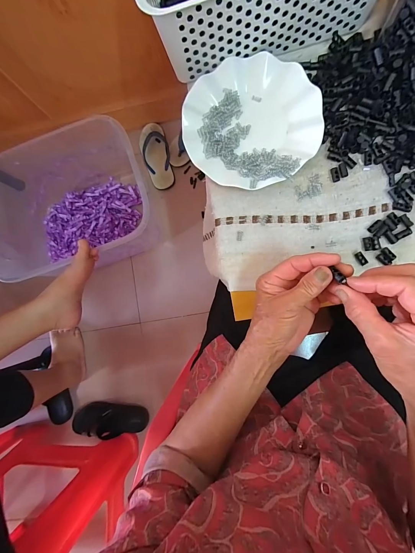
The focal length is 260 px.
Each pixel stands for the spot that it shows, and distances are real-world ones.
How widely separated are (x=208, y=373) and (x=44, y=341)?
67.6 centimetres

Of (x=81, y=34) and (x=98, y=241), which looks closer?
(x=81, y=34)

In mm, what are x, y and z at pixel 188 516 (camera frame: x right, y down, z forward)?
(-17, 207, 221)

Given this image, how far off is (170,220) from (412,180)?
68.5 cm

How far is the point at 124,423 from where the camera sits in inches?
32.66

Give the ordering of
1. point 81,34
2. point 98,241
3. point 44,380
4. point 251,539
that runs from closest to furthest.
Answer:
point 251,539 → point 81,34 → point 44,380 → point 98,241

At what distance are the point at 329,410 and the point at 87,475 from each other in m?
0.657

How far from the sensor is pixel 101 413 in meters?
0.796

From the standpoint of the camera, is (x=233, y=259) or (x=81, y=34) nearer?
(x=233, y=259)

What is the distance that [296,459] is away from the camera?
0.961 ft

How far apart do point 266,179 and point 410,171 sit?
0.186 meters

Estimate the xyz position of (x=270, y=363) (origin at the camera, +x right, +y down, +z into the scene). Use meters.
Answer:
(0.073, 0.101, 0.298)

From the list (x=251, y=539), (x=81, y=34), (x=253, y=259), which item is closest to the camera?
(x=251, y=539)

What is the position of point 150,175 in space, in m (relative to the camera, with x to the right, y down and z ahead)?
(-0.194, -0.345, 0.875)

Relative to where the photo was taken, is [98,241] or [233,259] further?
[98,241]

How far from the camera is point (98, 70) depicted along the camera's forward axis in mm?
659

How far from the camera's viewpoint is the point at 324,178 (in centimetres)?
35.1

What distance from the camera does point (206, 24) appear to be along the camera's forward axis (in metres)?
0.301

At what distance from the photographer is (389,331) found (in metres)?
0.217

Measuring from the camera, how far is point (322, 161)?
352 millimetres

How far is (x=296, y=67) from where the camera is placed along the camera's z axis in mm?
343

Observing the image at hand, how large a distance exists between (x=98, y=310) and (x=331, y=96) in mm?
854

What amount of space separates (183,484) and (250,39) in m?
0.550
